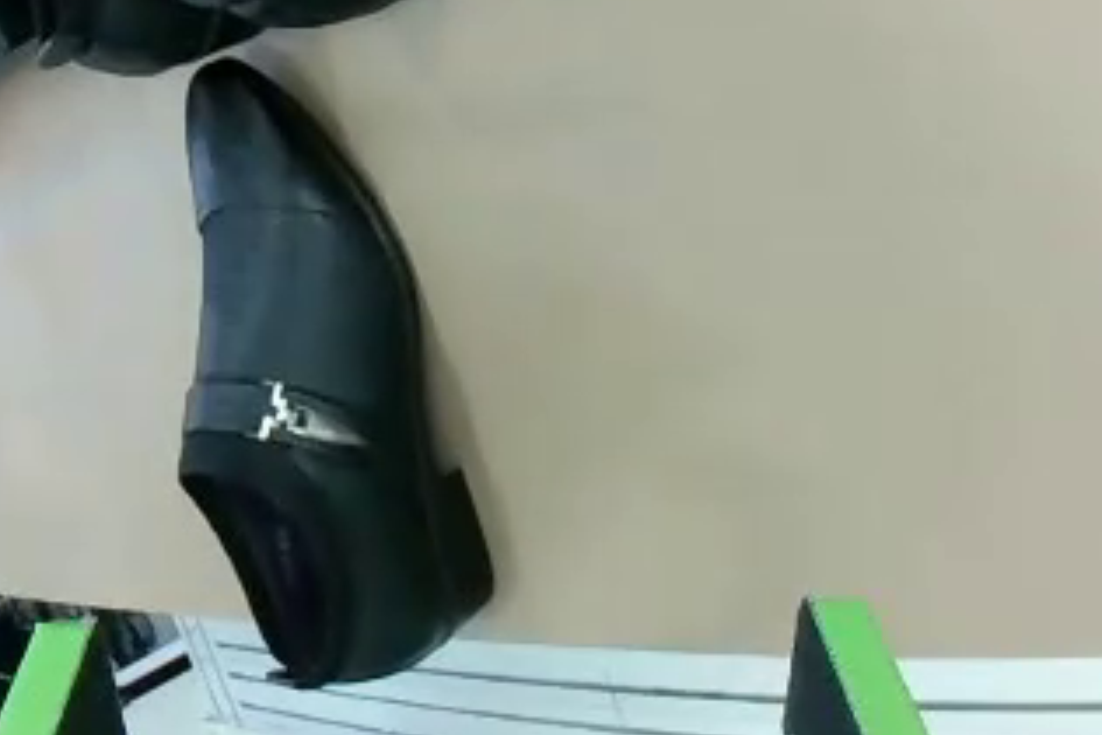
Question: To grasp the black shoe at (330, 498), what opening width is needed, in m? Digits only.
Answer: 0.099

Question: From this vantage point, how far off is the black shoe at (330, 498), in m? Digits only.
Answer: 0.502

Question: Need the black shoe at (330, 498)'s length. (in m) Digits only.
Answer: 0.274

